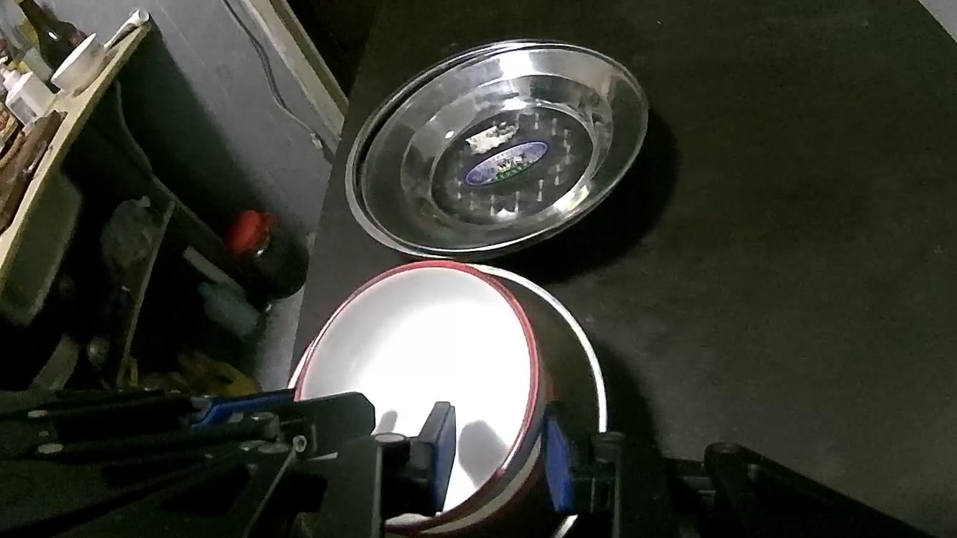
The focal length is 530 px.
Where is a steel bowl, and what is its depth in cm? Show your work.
Pixel: (506, 142)
Edges: (351, 209), (640, 88)
Apparent span = √((640 - 351)² + (209 - 88)²) = 313 px
Physical span ≈ 16.4 cm
Depth = focal length × physical span / apparent span = 530 × 16.4 / 313 = 27.8 cm
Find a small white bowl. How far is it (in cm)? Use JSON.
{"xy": [78, 70], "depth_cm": 69.7}
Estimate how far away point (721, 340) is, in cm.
21.5
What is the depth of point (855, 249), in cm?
21.4
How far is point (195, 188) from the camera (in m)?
1.195
